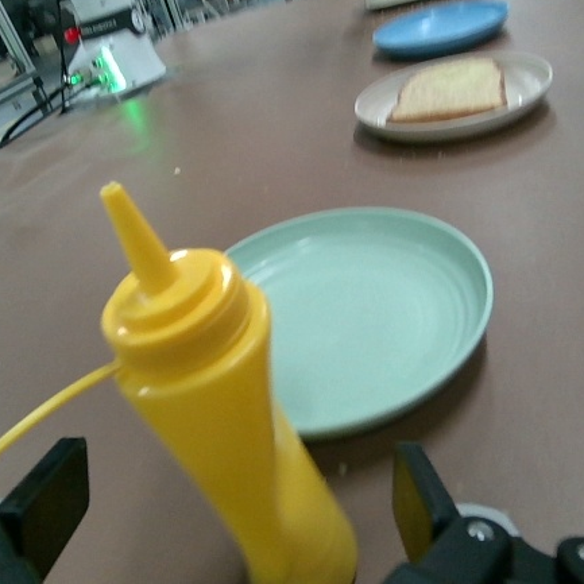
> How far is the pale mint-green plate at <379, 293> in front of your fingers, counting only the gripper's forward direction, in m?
Roughly 0.177 metres.
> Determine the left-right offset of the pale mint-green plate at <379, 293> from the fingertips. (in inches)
3.0 inches right.
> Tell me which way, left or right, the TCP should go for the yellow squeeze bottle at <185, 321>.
Left.
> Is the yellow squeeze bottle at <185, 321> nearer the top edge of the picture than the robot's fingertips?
Yes.
